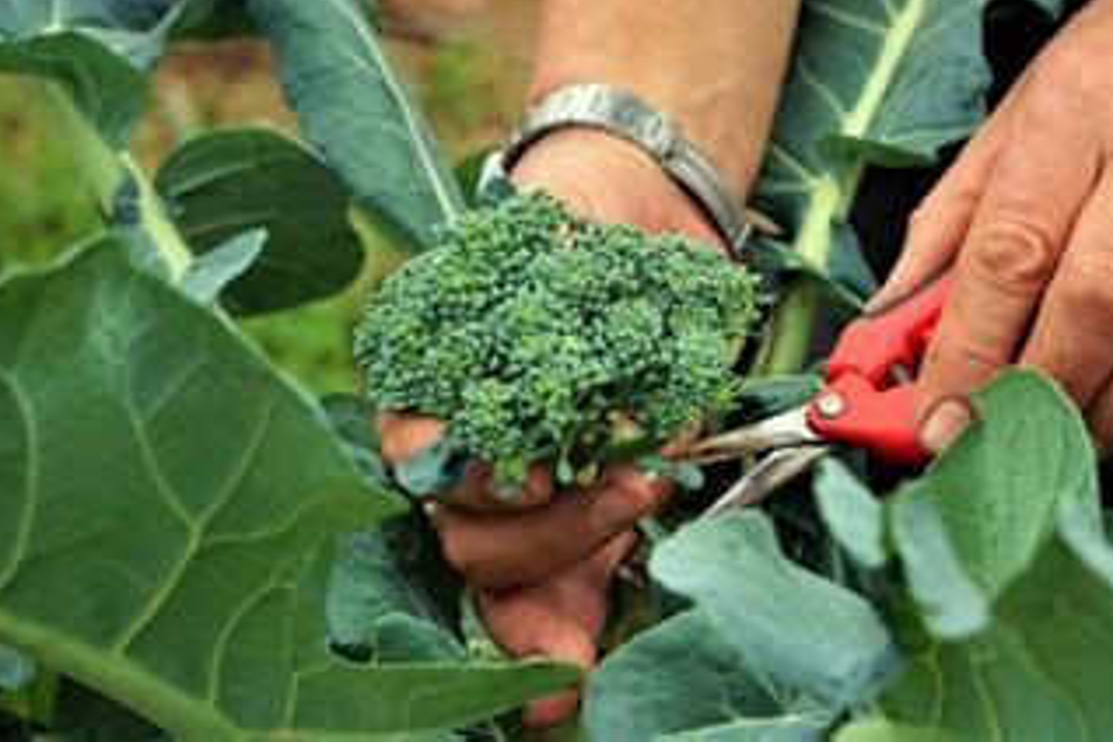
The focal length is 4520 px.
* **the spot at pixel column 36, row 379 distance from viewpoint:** 101 centimeters
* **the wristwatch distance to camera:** 127 centimeters
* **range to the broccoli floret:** 115 centimeters
